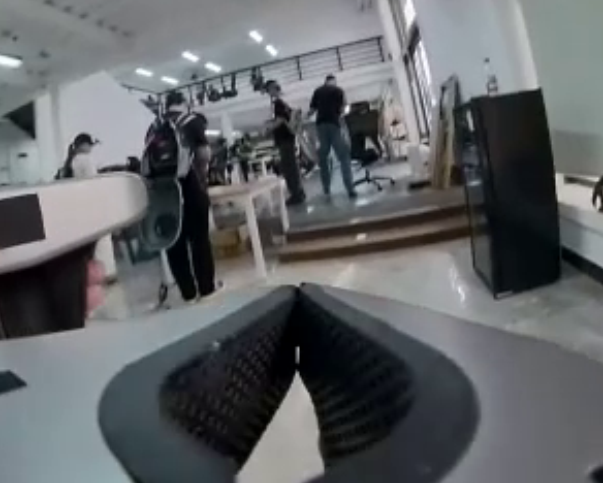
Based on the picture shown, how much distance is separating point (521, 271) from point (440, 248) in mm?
974

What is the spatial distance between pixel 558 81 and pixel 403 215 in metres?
1.852

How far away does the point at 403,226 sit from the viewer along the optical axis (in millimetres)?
3161

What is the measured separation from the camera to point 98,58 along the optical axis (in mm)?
3422

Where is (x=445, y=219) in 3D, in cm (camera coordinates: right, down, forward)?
(142.7, -15.8, 303.1)

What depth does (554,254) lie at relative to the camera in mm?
1630

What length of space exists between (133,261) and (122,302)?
1242 mm

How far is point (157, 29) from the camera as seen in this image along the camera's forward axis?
10.491 feet

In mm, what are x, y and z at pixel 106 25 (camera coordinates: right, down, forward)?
(-2502, -2479, 2841)

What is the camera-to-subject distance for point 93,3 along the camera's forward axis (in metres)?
2.325

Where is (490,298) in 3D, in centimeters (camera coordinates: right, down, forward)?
(110.0, 39.2, 178.3)

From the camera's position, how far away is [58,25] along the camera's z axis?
7.634ft

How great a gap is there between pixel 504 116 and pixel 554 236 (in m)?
0.771

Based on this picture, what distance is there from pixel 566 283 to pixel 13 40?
229.59 inches

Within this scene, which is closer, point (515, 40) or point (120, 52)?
point (515, 40)

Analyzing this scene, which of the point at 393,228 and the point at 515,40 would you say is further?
the point at 393,228

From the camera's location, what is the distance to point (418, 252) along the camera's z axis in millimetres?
2705

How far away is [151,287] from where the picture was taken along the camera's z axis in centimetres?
294.8

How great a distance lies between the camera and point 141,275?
329.8cm

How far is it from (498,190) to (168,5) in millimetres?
3852
